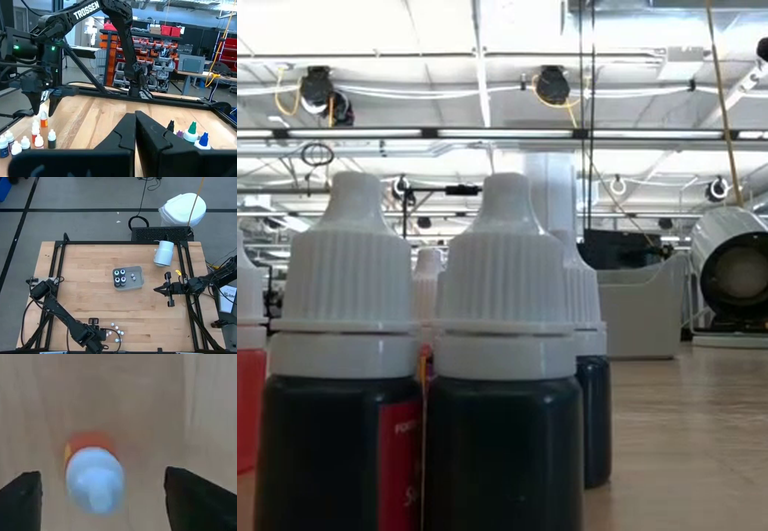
The distance from the camera to the orange-bodied bottle at pixel (94,476) is 9.9 centimetres.
In this image, the depth of the surface at (207,476) is roughly 14.7 centimetres.
Along the camera's viewing axis, the surface at (39,394) is 13.0 centimetres out.
Between the surface at (36,406) and the orange-bodied bottle at pixel (94,476), the distance is 4.6 centimetres.
The surface at (48,470) appears at a camera distance of 13.8 centimetres.
Between the surface at (36,406) and the surface at (76,467), the nearer to the camera turns out to be the surface at (76,467).
From the viewpoint of this photo, the surface at (73,426) is 13.5 centimetres away.
By my estimate, the surface at (216,478) is 14.8 centimetres from the camera.
